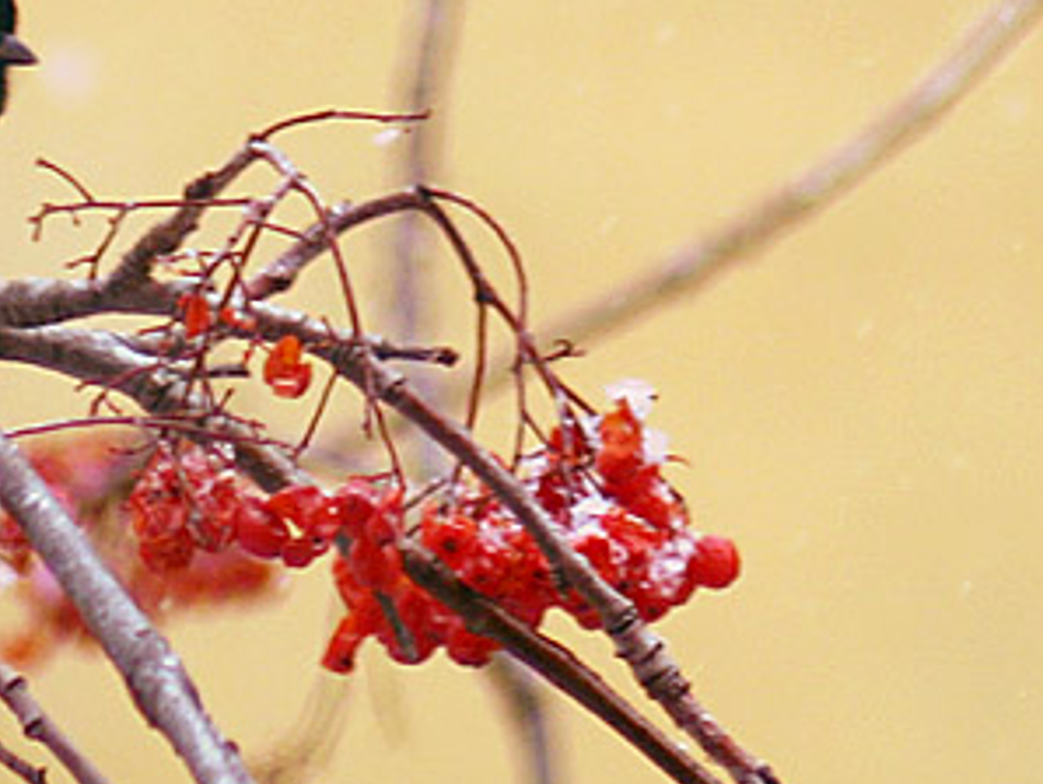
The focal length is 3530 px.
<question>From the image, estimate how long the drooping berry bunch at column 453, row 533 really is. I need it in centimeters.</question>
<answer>About 9.5 cm</answer>
